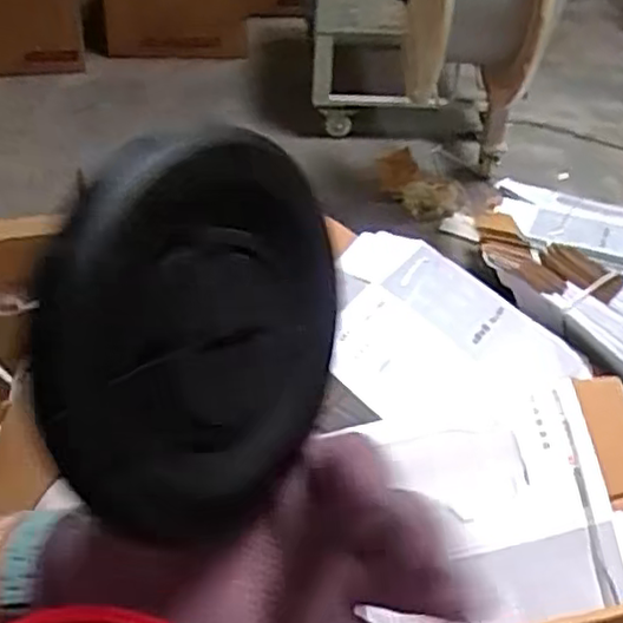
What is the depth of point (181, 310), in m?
0.245
